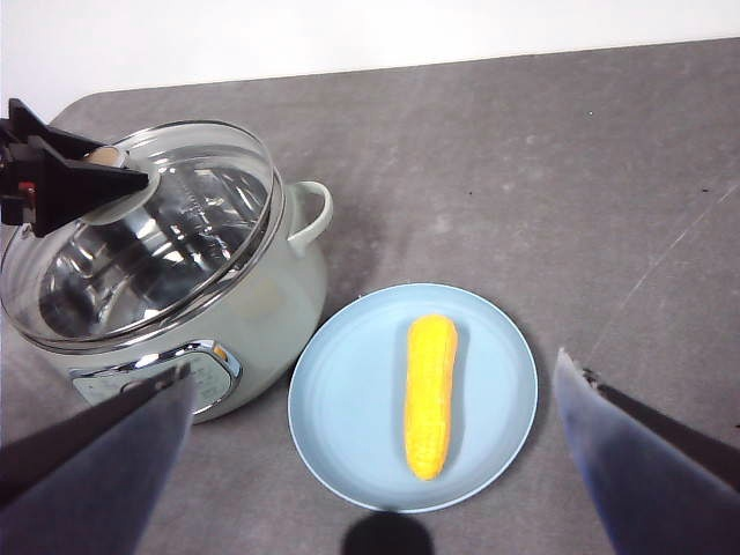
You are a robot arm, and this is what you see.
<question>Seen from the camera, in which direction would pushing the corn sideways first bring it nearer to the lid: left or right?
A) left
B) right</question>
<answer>A</answer>
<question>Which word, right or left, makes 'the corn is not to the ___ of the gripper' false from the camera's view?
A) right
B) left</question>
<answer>A</answer>
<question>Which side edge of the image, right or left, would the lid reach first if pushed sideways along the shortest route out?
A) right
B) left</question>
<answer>B</answer>
